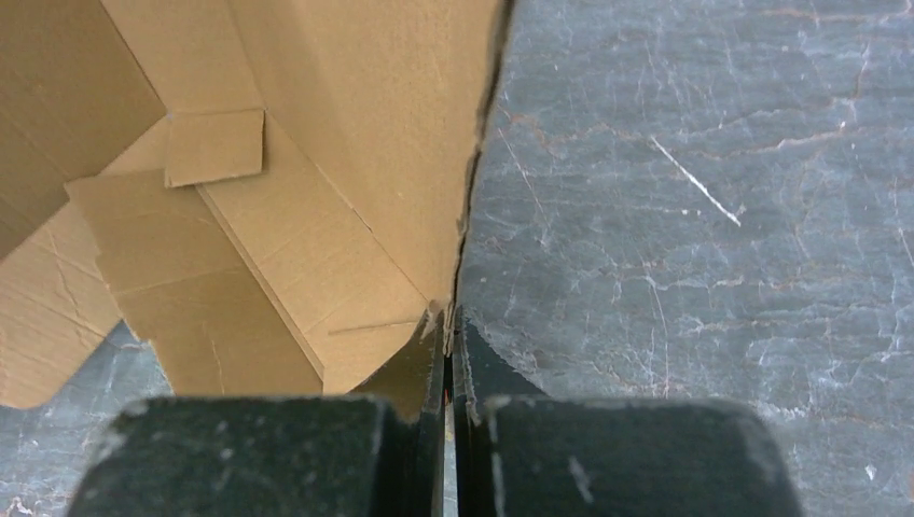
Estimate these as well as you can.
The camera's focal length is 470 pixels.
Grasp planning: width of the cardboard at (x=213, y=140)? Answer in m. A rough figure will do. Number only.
0.05
